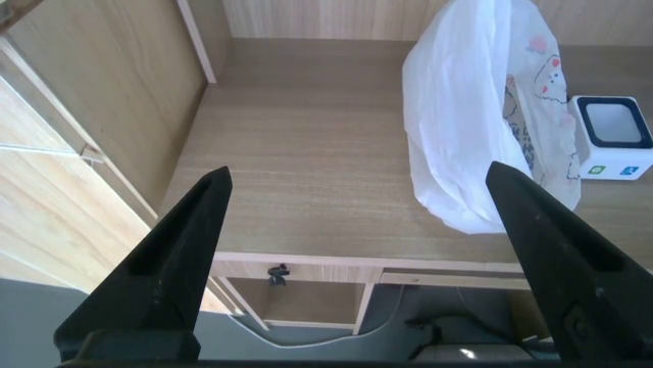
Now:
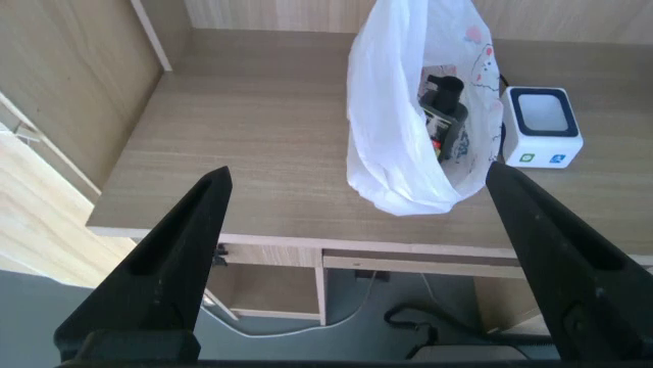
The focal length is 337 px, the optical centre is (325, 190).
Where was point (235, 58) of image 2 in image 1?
[279, 68]
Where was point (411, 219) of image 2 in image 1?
[483, 237]
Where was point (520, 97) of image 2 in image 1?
[588, 107]
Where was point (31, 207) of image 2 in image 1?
[78, 225]
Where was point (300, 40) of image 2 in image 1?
[343, 48]
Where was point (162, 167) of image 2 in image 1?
hidden
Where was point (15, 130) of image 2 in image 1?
[82, 152]
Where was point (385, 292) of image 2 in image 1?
[416, 300]
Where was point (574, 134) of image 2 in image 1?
[649, 146]
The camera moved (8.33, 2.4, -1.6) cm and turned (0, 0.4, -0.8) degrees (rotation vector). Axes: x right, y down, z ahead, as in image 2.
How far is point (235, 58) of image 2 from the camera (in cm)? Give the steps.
Same point in image 1: (279, 68)
Lens distortion: small
Corrected for the turn = (279, 68) rotated by (0, -0.4, 0.8) degrees = (278, 67)
Disparity in x = 278 - 235 = 43 px
Pixels from centre = 278 - 325 = -47 px
Depth = (focal length · move right - pixels from centre · move ahead) / disparity = (337 · 8.33 - (-47) · (-1.6)) / 43 = (2807.21 - 75.2) / 43 = 2732.01 / 43 = 63.5 cm
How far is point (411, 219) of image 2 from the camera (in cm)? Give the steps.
Same point in image 1: (483, 237)
Lens distortion: small
Corrected for the turn = (483, 237) rotated by (0, -0.4, 0.8) degrees = (479, 239)
Disparity in x = 479 - 411 = 68 px
Pixels from centre = 479 - 325 = 154 px
Depth = (focal length · move right - pixels from centre · move ahead) / disparity = (337 · 8.33 - 154 · (-1.6)) / 68 = (2807.21 - (-246.4)) / 68 = 3053.61 / 68 = 44.9 cm
